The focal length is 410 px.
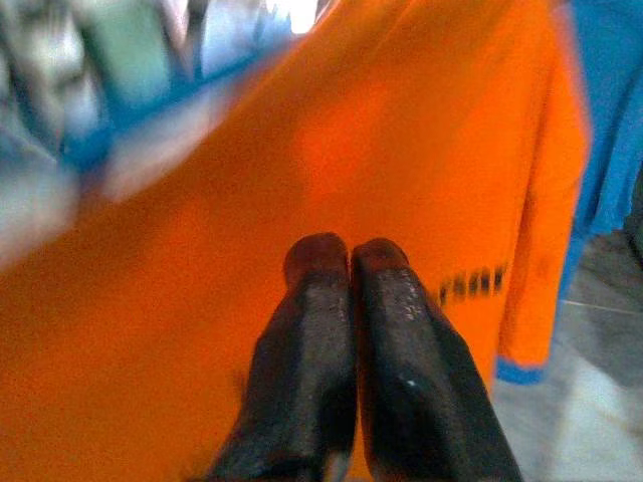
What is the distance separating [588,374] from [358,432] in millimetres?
991

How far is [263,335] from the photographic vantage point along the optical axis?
64 millimetres

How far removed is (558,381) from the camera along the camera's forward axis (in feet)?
2.76

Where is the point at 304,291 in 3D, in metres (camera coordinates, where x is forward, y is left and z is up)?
(0.068, 0.003, -0.009)

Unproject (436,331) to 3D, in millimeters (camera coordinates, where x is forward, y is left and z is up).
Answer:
(63, -18, -15)

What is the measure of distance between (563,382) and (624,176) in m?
0.51

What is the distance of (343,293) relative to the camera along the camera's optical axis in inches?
2.73

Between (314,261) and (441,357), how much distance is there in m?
0.03

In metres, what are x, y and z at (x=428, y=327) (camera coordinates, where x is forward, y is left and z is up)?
(0.064, -0.017, -0.014)

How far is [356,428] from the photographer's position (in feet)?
0.21

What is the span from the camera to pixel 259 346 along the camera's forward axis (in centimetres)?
6.2

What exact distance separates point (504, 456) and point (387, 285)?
0.099 ft

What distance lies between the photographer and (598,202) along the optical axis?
1.818 ft

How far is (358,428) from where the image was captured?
6.4 centimetres

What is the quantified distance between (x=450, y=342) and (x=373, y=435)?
18 millimetres

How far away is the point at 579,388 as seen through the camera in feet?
2.72

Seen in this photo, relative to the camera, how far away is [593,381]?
836 millimetres
